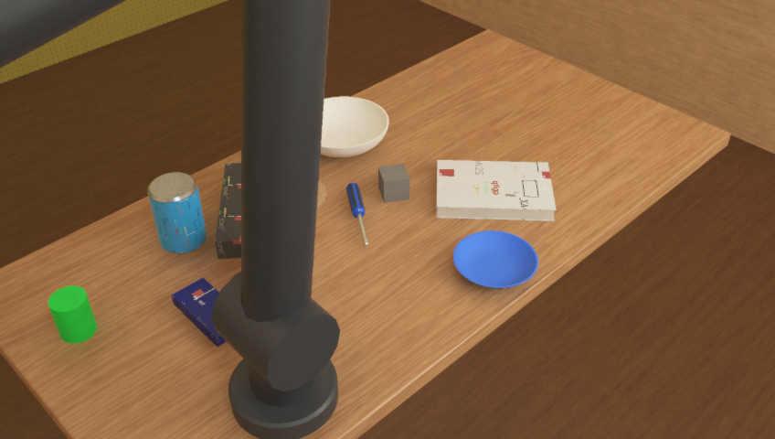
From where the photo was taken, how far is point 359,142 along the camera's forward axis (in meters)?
1.519

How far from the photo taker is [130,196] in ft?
9.666

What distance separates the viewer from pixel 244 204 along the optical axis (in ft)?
2.836

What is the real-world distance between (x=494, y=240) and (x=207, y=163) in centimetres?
201.3

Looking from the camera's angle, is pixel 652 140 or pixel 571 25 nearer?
pixel 652 140

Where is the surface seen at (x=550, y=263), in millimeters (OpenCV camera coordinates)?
(252, 68, 1267)

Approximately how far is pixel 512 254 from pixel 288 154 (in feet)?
1.849

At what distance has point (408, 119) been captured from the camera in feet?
5.204

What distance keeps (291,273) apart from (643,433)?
156.2 cm

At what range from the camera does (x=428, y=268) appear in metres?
1.261

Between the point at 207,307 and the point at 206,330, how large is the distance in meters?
0.040

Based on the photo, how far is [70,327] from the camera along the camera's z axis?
112.7 centimetres

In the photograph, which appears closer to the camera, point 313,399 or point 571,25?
point 313,399

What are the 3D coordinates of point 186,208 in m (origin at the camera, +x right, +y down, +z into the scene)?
(-0.303, -0.017, 1.238)

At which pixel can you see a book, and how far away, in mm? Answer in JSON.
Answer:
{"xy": [494, 190], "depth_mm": 1372}

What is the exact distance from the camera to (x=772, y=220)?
2.818m

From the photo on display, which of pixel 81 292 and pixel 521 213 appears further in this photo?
pixel 521 213

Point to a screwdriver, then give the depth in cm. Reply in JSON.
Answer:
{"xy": [357, 208], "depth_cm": 134.2}

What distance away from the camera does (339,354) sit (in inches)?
44.42
